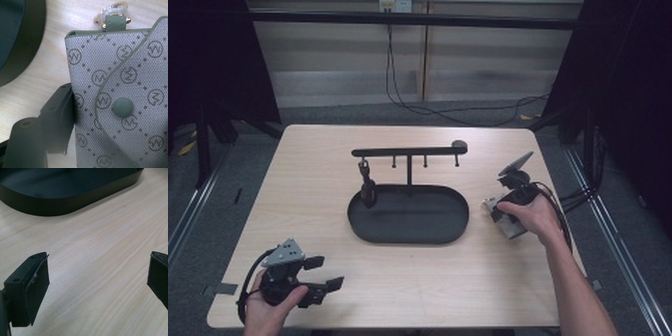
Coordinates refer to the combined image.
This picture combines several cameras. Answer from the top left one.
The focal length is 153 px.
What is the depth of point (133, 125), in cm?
8.0
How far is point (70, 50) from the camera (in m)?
0.079
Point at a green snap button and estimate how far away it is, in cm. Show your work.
Location: (123, 106)
Endpoints: (114, 103), (132, 112)
Apparent size = √((132 - 114)² + (112 - 103)²) = 20 px
Real size ≈ 1.1 cm
Distance from the camera = focal length × real size / apparent size = 153 × 1.1 / 20 = 8.4 cm
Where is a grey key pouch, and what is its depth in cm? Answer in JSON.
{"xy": [123, 87], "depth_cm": 7.8}
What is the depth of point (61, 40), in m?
0.134
